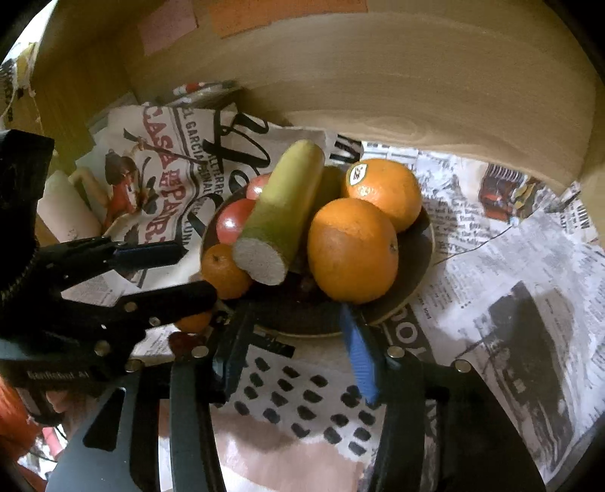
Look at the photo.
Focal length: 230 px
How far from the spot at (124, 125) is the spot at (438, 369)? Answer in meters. It comes to 0.389 m.
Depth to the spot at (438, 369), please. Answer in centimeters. Somewhere near 6.5 cm.
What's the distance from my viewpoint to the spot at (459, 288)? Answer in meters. About 0.142 m.
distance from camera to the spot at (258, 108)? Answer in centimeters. Approximately 29.0 cm.
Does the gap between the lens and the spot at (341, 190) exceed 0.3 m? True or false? False.
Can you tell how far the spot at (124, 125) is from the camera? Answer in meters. That's 0.221 m.
